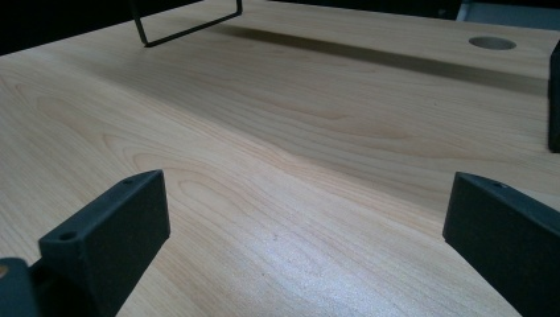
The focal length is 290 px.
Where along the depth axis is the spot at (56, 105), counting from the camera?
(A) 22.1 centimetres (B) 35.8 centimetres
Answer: B
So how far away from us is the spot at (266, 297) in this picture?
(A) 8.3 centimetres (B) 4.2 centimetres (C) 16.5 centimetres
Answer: C
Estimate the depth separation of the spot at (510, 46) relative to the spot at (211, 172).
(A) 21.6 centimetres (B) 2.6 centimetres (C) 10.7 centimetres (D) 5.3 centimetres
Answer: A
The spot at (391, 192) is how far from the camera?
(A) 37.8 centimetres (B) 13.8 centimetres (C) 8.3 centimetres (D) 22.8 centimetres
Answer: D
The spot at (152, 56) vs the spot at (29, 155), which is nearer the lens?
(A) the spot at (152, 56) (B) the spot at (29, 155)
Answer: B
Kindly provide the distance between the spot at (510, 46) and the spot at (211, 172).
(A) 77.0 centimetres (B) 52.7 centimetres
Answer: B
